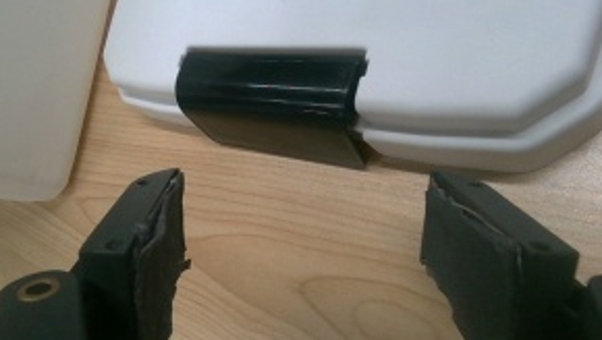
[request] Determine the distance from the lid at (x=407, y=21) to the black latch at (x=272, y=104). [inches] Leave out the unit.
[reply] 1.8
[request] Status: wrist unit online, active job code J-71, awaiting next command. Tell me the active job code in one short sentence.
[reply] The active job code is J-71.
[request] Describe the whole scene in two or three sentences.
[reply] A pale, rounded-corner container or lid with a glossy black clip on its edge lies on a light wood-grain surface. Part of another whitish, translucent item shows at the left. Two dark gripper fingers reach in from the bottom corners.
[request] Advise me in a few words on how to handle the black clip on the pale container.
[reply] Grip its sides and move it gently.
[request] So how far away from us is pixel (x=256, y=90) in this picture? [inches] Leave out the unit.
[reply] 5.6
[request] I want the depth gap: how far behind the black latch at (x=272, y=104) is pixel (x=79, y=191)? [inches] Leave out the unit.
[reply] 3.0
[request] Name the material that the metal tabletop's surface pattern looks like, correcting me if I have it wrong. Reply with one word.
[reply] Wood
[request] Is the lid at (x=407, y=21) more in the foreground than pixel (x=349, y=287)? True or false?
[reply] true
